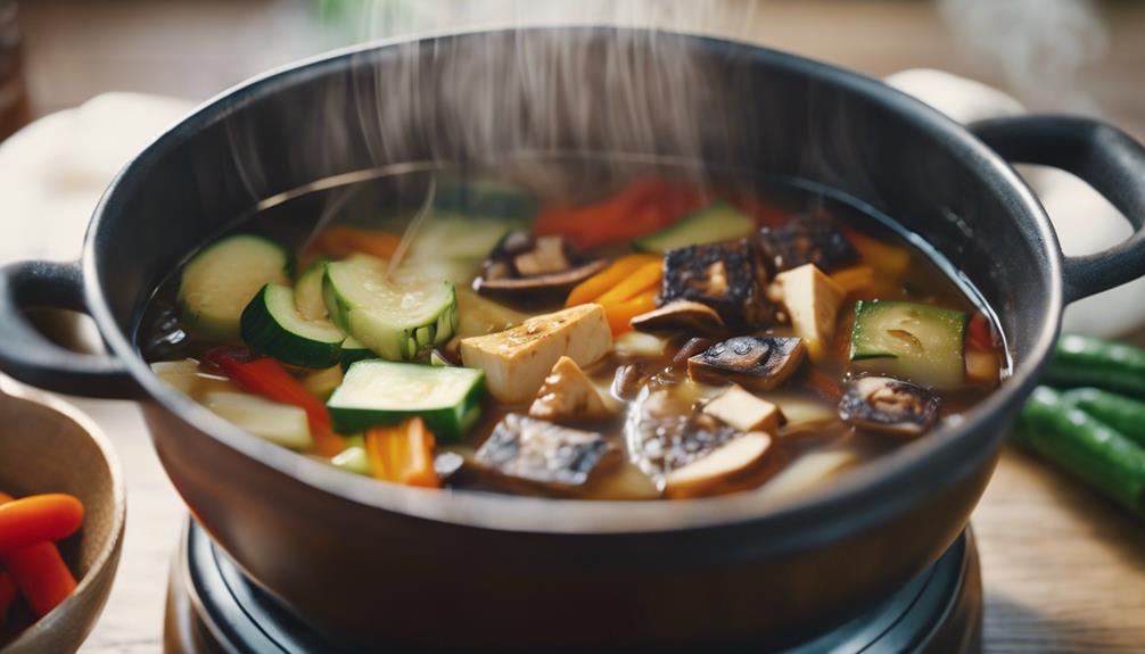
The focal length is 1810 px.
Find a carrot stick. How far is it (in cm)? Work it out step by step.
Pixel: (607, 278)
Edges: (565, 304), (648, 254)
Span in pixels = √((648 - 565)² + (304 - 254)²) = 97 px
Real span ≈ 3.0 cm
Depth = focal length · real span / span in pixels = 1810 · 3.0 / 97 = 56.0 cm
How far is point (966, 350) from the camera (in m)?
0.52
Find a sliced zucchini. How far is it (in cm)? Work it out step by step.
Pixel: (408, 397)
Edges: (330, 398), (480, 397)
Span in pixels = √((480 - 330)² + (398 - 397)²) = 150 px
Real span ≈ 4.0 cm
Depth = focal length · real span / span in pixels = 1810 · 4.0 / 150 = 48.3 cm
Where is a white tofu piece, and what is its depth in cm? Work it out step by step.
Pixel: (537, 350)
Edges: (466, 366), (607, 323)
Span in pixels = √((607 - 466)² + (366 - 323)²) = 147 px
Real span ≈ 4.0 cm
Depth = focal length · real span / span in pixels = 1810 · 4.0 / 147 = 49.3 cm
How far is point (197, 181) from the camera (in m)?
0.54
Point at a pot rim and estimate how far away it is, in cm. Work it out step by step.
Pixel: (535, 512)
Edges: (96, 320), (1029, 382)
Span in pixels = √((1029 - 96)² + (382 - 320)²) = 935 px
Real span ≈ 20.6 cm
Depth = focal length · real span / span in pixels = 1810 · 20.6 / 935 = 39.9 cm
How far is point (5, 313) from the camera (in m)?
0.43
